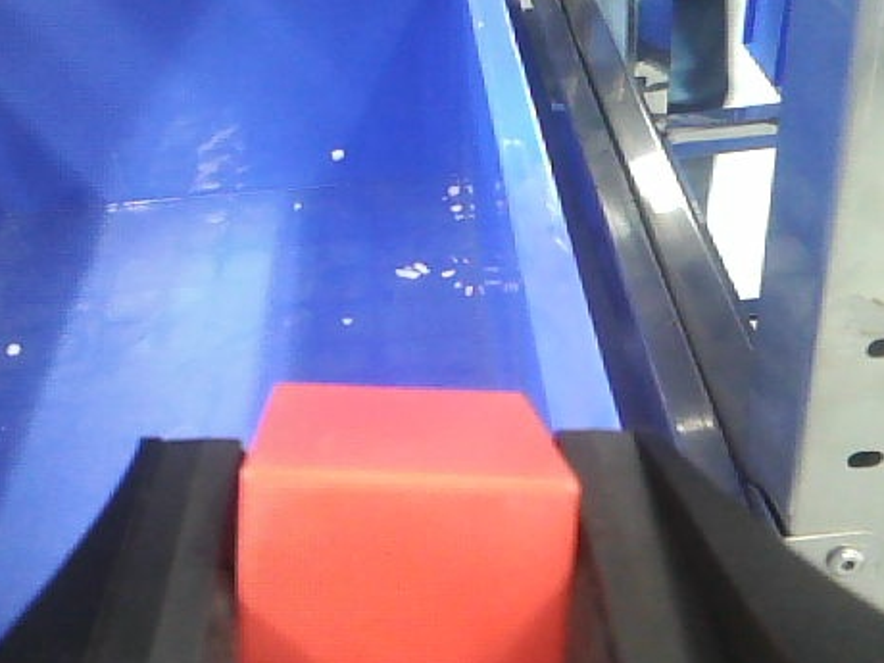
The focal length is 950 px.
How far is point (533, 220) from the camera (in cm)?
31.5
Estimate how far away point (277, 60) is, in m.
0.577
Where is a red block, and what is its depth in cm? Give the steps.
Location: (406, 523)
Opposite edges: (239, 559), (573, 559)
Apparent span = 573 − 239 = 334 px
True span ≈ 3.4 cm
Distance from the camera = focal length × true span / apparent span = 950 × 3.4 / 334 = 9.7 cm
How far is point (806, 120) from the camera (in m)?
0.299
